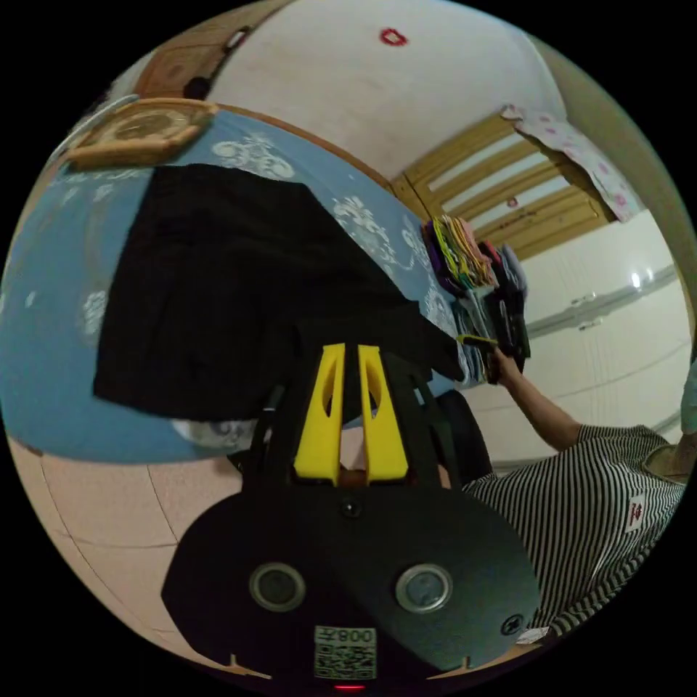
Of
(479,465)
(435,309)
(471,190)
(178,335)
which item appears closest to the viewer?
(178,335)

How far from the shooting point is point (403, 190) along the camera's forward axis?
2.676 m

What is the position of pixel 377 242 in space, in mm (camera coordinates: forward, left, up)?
(823, -115, 497)

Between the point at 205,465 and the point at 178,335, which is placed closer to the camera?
the point at 178,335

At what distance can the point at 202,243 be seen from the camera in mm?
322

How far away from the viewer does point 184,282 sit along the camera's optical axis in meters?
0.281

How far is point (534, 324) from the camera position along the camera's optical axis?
5.395 ft

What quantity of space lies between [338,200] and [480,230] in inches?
90.23

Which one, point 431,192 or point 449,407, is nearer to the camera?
point 449,407

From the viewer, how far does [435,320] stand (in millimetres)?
981

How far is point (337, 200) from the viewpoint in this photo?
0.719 m

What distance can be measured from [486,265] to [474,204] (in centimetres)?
190.9

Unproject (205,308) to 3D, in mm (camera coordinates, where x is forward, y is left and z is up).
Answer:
(300, 254, 81)

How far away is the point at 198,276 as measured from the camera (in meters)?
0.301

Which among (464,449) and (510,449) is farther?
(510,449)

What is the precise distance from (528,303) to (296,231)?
2351 mm

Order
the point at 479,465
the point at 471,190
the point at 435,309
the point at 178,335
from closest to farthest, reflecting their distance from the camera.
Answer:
the point at 178,335
the point at 479,465
the point at 435,309
the point at 471,190

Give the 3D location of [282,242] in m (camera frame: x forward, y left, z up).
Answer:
(0.457, 0.173, 0.287)

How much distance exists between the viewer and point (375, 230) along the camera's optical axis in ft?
2.786

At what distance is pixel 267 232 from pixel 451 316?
110.6 centimetres

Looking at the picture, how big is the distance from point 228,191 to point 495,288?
1.341m

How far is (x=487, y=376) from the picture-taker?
1.089m

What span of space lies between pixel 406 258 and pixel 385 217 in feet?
0.908
